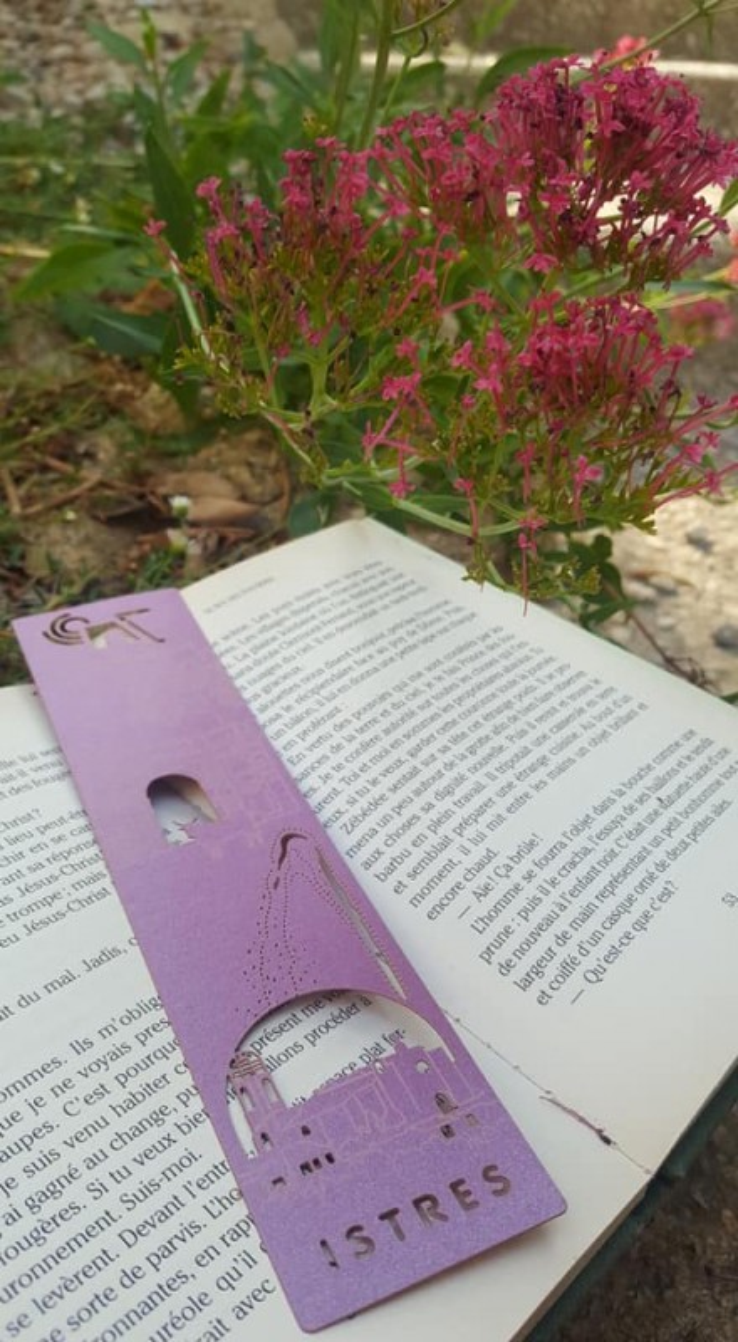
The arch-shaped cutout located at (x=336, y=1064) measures four centimetres across.
